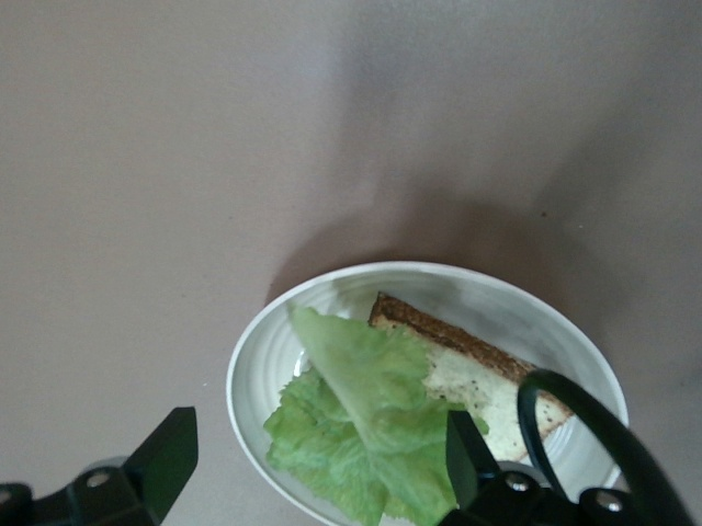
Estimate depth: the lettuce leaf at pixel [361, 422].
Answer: About 0.170 metres
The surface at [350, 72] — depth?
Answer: About 0.169 metres
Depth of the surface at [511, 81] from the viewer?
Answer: About 0.159 metres
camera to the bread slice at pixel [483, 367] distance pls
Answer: About 0.201 metres
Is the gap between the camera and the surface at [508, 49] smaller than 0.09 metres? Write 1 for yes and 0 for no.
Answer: 0
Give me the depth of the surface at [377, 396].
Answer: About 0.171 metres
